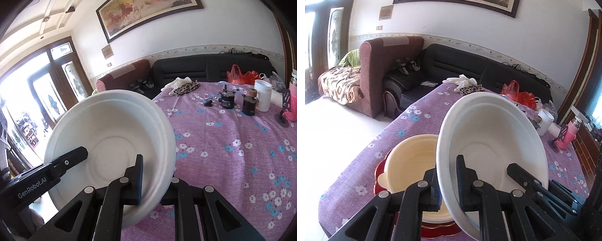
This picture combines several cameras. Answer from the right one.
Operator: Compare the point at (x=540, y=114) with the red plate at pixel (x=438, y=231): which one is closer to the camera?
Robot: Going with the red plate at pixel (x=438, y=231).
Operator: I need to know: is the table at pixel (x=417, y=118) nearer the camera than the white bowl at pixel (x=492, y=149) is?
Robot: No
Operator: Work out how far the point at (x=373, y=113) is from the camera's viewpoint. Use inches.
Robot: 51.1 in, roughly.
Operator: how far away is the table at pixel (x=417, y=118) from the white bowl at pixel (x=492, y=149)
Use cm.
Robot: It comes to 27.8 cm.
